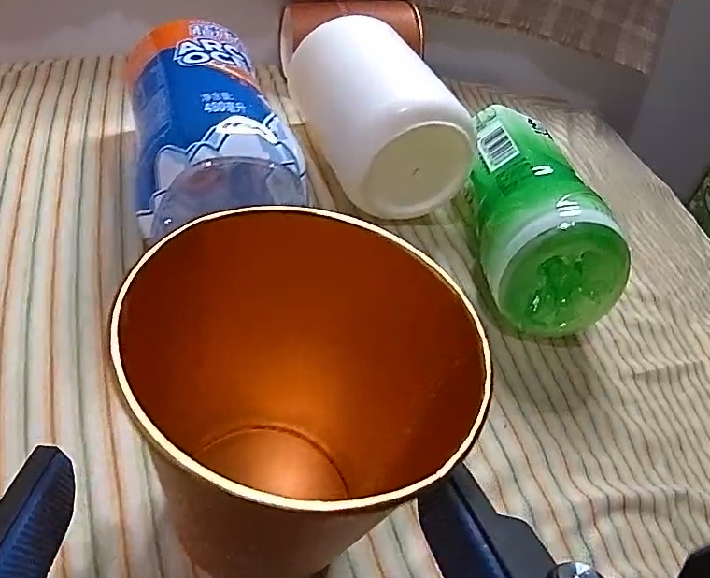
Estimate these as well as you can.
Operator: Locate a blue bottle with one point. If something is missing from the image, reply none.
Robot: (210, 130)
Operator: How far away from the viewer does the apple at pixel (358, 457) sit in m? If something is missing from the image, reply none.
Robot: none
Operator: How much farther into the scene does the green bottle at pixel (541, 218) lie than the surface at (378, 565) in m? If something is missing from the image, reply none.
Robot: about 0.062 metres
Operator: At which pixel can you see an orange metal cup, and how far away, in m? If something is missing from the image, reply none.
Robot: (293, 373), 0.151 metres
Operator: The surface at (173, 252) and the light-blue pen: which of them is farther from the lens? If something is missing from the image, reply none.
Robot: none
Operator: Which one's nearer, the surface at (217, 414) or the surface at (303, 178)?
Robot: the surface at (217, 414)
